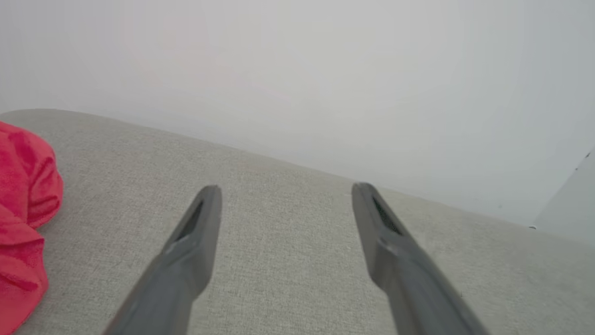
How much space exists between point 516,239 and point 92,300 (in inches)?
19.53

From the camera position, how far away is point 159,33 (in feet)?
1.67

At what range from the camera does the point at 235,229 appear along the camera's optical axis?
314 millimetres

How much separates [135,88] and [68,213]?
335 mm

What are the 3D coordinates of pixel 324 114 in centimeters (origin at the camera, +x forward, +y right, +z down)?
(60.2, 5.0, -9.8)

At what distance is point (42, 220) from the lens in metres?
0.24

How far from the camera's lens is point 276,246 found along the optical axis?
0.31 metres

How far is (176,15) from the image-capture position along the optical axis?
496 mm

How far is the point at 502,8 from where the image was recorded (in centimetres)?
52.6

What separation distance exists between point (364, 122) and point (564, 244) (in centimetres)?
35.8

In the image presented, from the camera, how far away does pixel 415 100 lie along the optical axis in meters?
0.60

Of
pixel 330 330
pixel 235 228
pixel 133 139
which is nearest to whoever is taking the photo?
pixel 330 330

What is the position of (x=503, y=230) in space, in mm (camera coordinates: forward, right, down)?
(463, 287, 88)

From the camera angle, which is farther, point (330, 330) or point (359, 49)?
point (359, 49)

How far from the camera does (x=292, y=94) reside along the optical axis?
576 millimetres

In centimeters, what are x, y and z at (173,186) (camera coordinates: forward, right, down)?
(34.7, -13.1, 2.0)

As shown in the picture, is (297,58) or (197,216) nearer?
(197,216)

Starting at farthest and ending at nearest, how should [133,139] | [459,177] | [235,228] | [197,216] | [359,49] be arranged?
[459,177], [359,49], [133,139], [235,228], [197,216]

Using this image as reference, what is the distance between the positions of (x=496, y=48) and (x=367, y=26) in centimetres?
23.9

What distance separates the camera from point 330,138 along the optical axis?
0.63m

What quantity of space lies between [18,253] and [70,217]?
8.6 centimetres

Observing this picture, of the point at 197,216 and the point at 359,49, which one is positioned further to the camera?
the point at 359,49

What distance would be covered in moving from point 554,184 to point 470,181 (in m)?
0.20
